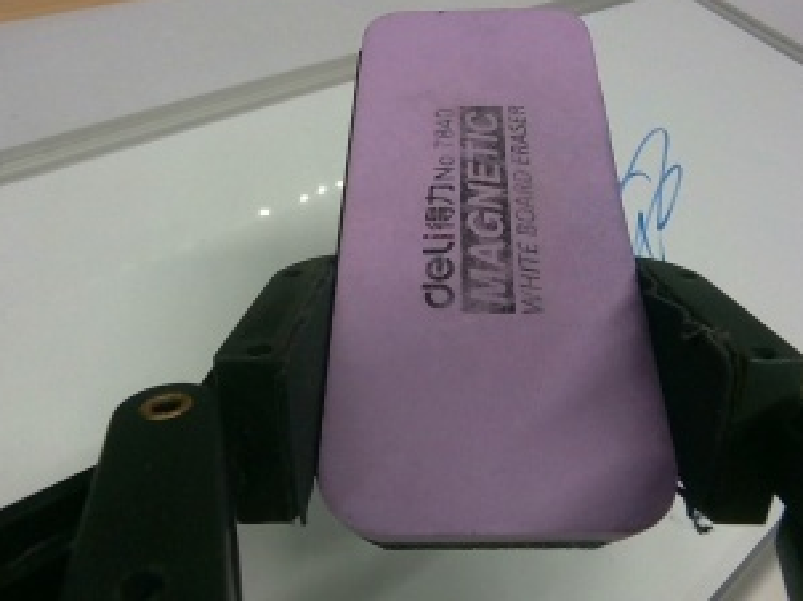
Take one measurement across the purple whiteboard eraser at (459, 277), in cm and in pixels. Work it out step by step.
True span ≈ 4.5 cm
Edge pixels: (339, 277), (634, 277)
Span in pixels = 634 − 339 = 295 px
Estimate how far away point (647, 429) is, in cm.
7.9
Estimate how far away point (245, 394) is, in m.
0.067
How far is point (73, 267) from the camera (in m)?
0.185
